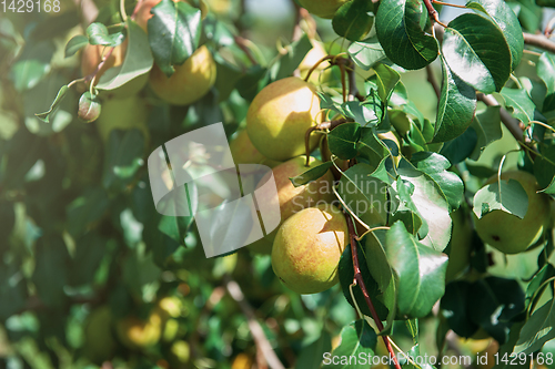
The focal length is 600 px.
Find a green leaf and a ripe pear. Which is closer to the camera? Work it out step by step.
Green leaf: pixel (415, 272), depth ≈ 38.7 cm
Ripe pear: pixel (293, 194), depth ≈ 50.2 cm
Depths: 38.7 < 50.2
Closer: green leaf
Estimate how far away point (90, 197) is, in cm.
71.2
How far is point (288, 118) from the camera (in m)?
0.509
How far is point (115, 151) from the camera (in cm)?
65.3
